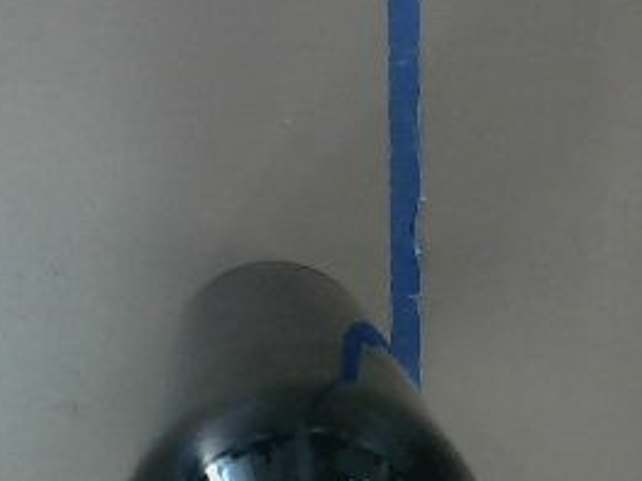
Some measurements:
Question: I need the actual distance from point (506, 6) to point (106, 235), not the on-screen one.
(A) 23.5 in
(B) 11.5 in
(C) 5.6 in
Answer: C

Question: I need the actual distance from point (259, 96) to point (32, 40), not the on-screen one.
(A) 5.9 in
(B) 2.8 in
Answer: B

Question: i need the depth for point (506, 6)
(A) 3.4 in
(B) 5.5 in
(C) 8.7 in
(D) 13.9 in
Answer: D

